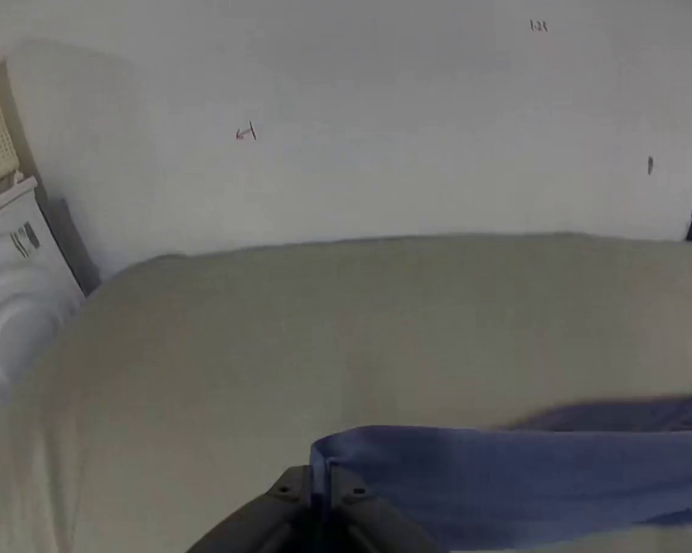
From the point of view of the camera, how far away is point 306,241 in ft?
2.705

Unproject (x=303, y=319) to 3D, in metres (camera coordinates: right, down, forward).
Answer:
(-0.065, 0.065, 0.519)

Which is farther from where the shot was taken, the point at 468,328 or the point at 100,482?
the point at 468,328

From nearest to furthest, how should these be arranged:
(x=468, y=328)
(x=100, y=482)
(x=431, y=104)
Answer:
(x=100, y=482) → (x=468, y=328) → (x=431, y=104)

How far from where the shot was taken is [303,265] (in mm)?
682

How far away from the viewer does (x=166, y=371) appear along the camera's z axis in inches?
17.28

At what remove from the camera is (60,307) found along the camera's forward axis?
0.715 meters

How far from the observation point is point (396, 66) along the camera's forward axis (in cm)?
61.3

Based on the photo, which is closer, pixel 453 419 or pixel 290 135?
pixel 453 419

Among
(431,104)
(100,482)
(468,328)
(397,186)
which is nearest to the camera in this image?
(100,482)

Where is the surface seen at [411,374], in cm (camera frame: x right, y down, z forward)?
(8.0, 11.6, 39.4)

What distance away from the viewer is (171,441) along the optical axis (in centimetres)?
33.3

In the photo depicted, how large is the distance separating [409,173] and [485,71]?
0.281 meters

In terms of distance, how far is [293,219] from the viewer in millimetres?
805

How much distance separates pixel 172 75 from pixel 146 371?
63.7 cm

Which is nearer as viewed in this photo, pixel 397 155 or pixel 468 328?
pixel 468 328

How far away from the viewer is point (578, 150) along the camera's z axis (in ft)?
2.116

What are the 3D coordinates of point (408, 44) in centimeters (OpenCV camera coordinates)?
(12.8, -46.6, 58.6)

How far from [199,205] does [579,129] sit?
0.911 m

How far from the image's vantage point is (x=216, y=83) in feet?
2.115

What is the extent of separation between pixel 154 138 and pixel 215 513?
80.2 centimetres

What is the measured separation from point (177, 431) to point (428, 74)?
2.455 feet

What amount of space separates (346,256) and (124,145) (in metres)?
0.631
